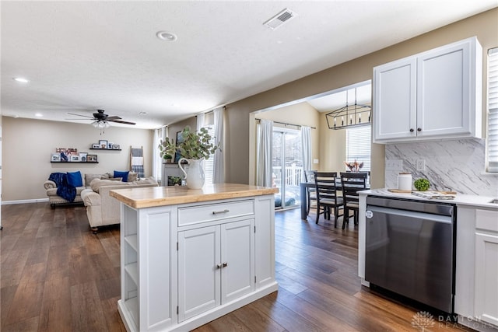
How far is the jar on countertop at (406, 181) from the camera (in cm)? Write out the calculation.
Endpoints: (405, 172), (405, 191)
True size ≈ 18.2 cm
Size in the image = 191 − 172 = 19 px
Focal length ≈ 240 px
Distance = focal length × true size ÷ size in the image = 240 × 18.2 ÷ 19 = 229.9 cm
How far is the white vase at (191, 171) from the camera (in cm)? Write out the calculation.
Endpoints: (192, 159), (192, 189)
True size ≈ 28.1 cm
Size in the image = 189 − 159 = 30 px
Distance = focal length × true size ÷ size in the image = 240 × 28.1 ÷ 30 = 224.8 cm
